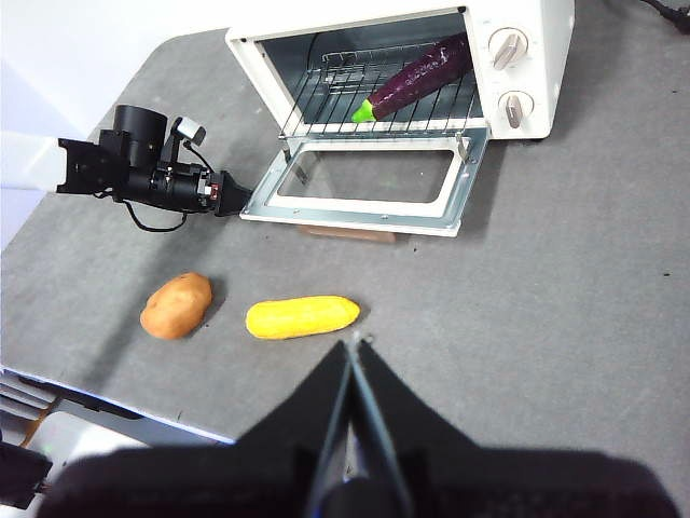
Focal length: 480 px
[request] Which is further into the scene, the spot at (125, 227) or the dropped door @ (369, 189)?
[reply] The spot at (125, 227).
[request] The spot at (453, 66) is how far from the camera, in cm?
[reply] Depth: 54.1 cm.
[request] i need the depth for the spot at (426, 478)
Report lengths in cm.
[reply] Depth: 6.0 cm.
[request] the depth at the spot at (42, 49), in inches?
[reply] Close to 49.8 in.
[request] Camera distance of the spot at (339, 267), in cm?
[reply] That's 59.5 cm.
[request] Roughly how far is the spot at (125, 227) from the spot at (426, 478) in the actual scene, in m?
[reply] Best guess: 0.826 m.
